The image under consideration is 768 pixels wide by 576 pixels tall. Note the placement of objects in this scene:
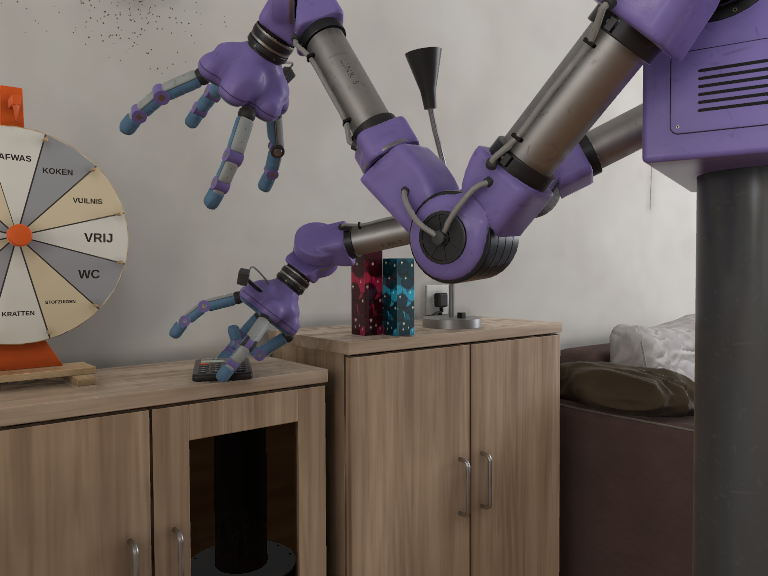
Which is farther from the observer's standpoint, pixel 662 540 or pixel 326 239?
pixel 662 540

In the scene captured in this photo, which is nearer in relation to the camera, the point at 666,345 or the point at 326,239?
the point at 326,239

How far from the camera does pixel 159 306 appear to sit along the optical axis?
1329 mm

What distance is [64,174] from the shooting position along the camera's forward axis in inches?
43.27

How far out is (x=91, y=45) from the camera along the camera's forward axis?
4.057 ft

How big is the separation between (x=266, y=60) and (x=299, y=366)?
23.61 inches

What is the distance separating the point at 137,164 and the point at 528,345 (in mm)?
963

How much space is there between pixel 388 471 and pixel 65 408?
0.623 metres

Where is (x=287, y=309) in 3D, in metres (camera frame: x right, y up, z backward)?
(-0.170, -0.038, -1.143)

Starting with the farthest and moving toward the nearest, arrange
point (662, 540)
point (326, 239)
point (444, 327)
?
point (662, 540)
point (444, 327)
point (326, 239)

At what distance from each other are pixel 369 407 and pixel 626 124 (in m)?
0.684

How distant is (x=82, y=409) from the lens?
0.955 meters

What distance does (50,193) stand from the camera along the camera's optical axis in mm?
1086

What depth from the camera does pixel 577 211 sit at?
2.224 metres

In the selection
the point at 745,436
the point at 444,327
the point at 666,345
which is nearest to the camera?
the point at 745,436

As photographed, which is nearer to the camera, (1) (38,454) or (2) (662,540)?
(1) (38,454)

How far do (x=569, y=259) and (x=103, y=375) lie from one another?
5.106 ft

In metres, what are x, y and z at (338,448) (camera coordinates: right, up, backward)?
(-0.089, -0.314, -1.269)

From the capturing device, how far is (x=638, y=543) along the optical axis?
1.644 meters

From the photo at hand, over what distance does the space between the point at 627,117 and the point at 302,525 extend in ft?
2.970

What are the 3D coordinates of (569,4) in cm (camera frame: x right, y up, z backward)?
(62.0, 94.7, -216.9)

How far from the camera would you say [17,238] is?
103.1cm

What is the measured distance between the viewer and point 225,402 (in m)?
1.098
